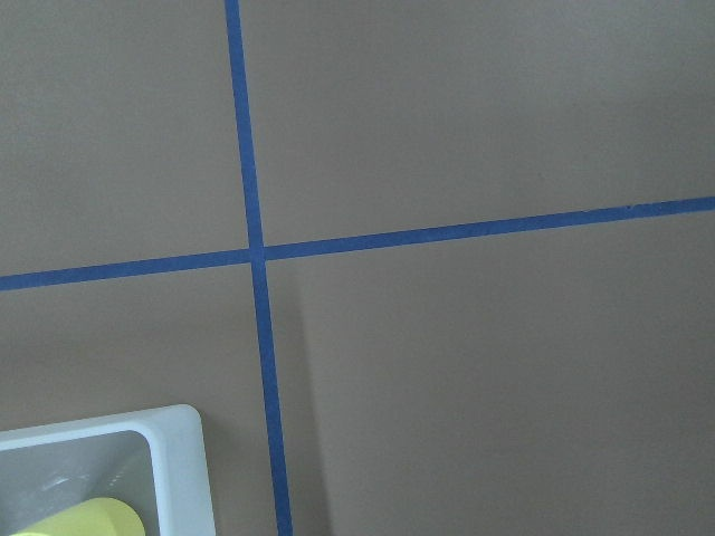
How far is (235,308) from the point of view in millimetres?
358

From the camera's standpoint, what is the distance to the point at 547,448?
356 millimetres

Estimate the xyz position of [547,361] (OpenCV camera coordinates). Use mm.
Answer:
(131, 62, 360)

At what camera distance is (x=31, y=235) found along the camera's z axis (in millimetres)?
358

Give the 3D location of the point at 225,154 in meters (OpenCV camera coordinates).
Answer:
(-0.093, -0.082, 0.364)

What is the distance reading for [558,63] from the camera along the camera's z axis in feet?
1.23

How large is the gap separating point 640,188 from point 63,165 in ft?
1.33

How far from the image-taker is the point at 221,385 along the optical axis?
13.95 inches

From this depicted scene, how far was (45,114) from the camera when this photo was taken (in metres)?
0.36

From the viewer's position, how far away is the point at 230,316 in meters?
0.36

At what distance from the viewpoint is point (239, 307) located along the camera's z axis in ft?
1.17

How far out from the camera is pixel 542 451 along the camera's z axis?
0.36 meters

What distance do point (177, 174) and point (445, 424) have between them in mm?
254

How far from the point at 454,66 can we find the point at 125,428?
0.31 meters

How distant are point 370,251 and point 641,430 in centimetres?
22.5

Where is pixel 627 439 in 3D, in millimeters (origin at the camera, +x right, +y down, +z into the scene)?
(186, 116, 358)

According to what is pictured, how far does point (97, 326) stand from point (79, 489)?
0.11 meters

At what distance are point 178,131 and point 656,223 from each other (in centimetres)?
34.4
